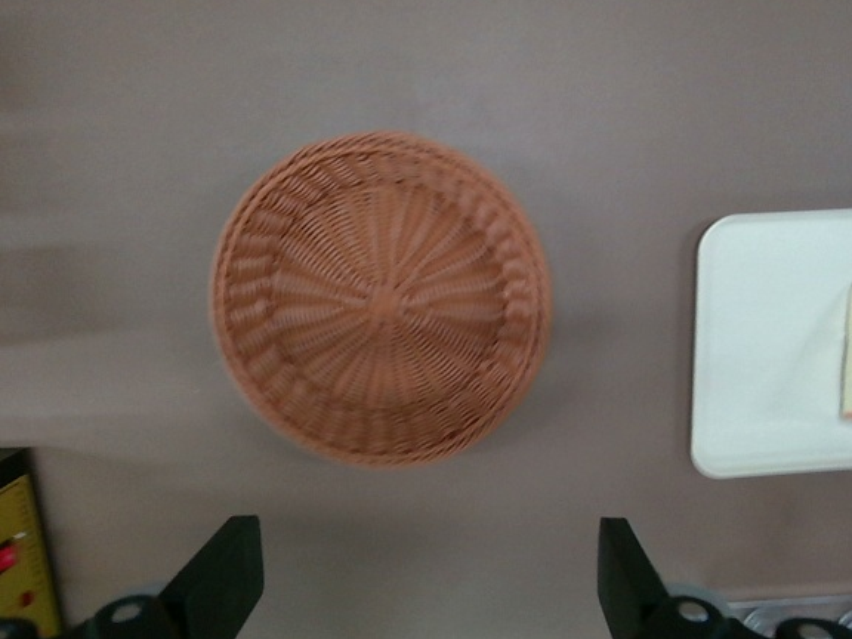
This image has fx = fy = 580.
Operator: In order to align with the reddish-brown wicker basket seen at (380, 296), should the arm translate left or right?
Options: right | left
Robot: left
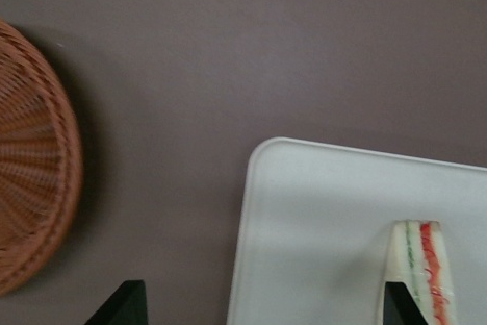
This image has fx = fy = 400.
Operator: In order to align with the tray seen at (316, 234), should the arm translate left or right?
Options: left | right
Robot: right
